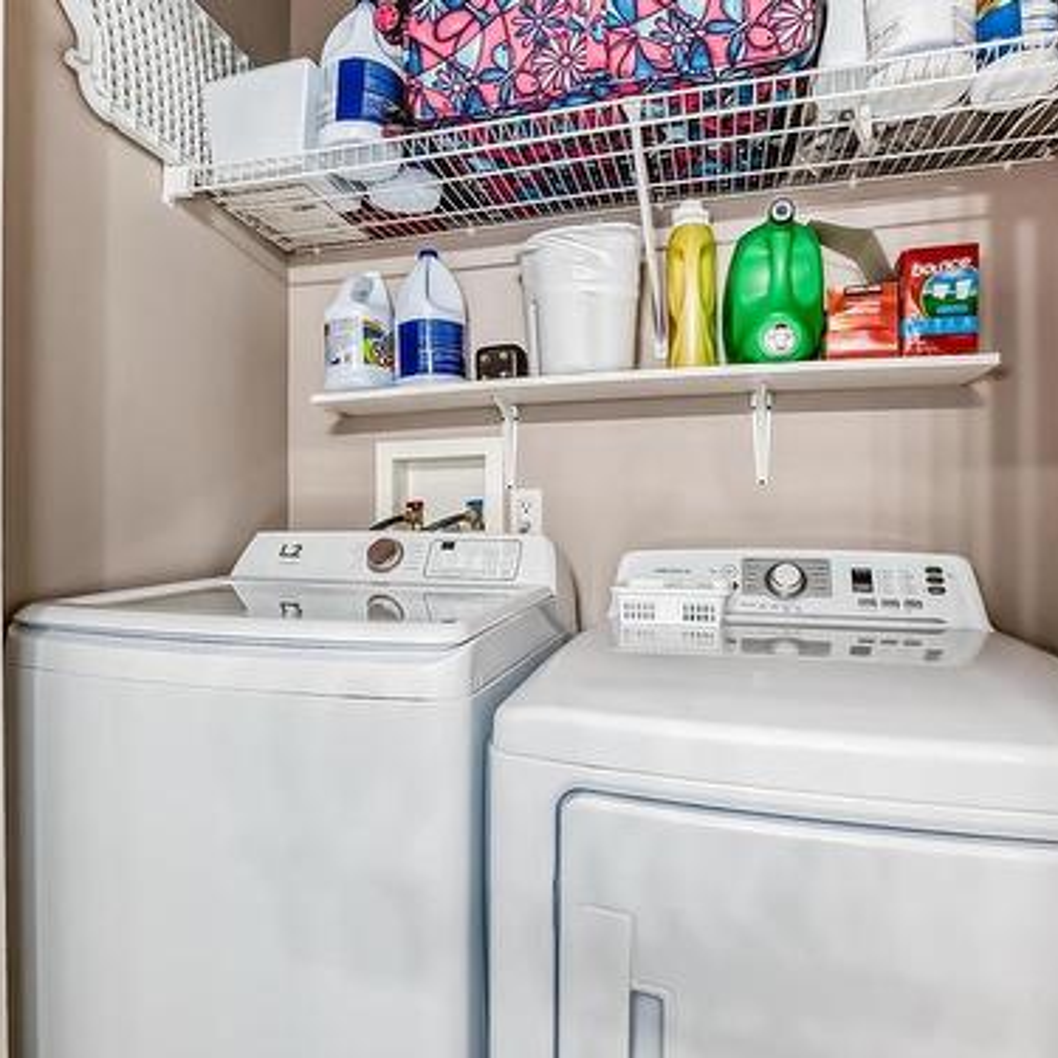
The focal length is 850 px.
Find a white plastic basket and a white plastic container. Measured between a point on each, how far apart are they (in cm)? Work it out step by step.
White plastic basket: at (670, 605), depth ≈ 137.1 cm
White plastic container: at (582, 297), depth ≈ 154.4 cm
Difference across the image ≈ 55.6 cm
Depth difference = 154.4 − 137.1 = 17.3 cm
Straight-line distance = √(difference across the image² + depth difference²) = √(55.6² + 17.3²) = 58.2 cm
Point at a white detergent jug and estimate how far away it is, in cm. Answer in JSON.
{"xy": [430, 325], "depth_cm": 166.6}
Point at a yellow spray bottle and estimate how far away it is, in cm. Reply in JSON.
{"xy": [692, 289], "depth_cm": 153.8}
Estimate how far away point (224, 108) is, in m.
1.560
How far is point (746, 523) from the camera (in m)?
1.674
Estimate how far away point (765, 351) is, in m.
1.471
